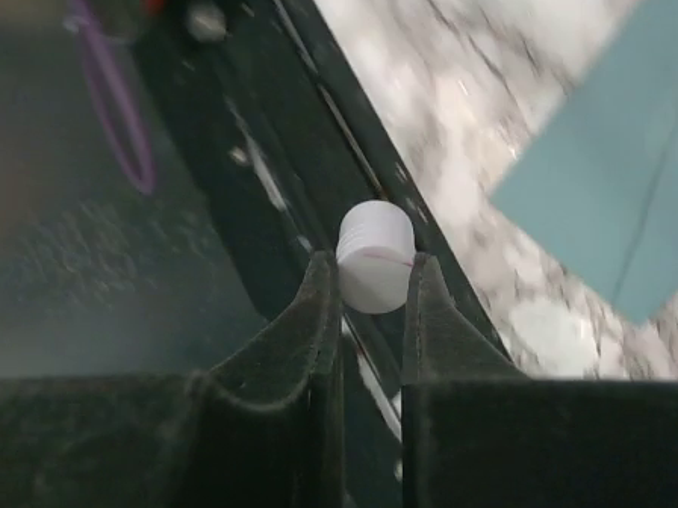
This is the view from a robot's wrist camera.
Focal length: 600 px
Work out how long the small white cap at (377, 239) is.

It comes to about 0.027 meters.

